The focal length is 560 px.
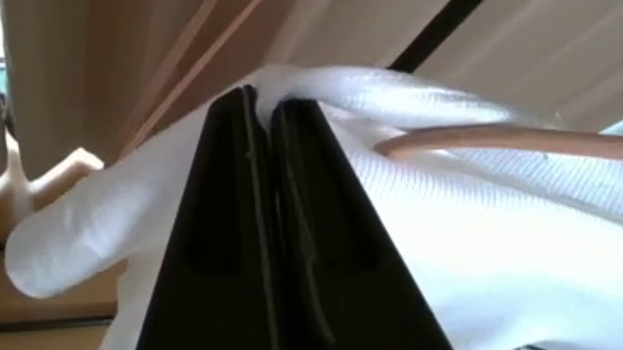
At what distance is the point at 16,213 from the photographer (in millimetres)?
1167

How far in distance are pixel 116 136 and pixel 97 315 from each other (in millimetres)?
394

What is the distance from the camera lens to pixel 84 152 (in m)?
1.244

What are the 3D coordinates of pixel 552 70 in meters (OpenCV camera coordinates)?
(0.503, -0.225, 1.250)

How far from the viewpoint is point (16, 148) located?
3.890 feet

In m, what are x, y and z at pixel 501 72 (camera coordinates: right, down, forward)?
(0.392, -0.219, 1.222)

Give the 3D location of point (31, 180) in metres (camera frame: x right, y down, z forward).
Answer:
(-0.656, 0.017, 1.214)

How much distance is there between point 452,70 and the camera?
3.891ft

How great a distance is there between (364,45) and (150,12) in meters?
0.402

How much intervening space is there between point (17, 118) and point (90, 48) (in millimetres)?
264

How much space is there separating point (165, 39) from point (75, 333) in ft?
2.144

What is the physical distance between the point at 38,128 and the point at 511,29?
96.6 cm

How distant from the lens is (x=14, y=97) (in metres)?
0.982

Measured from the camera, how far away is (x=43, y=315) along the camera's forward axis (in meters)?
1.111

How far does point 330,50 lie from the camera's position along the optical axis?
1.033m

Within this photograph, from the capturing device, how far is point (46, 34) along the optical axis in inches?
33.63

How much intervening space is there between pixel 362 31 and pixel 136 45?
404mm

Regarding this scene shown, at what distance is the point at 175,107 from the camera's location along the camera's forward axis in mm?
1131
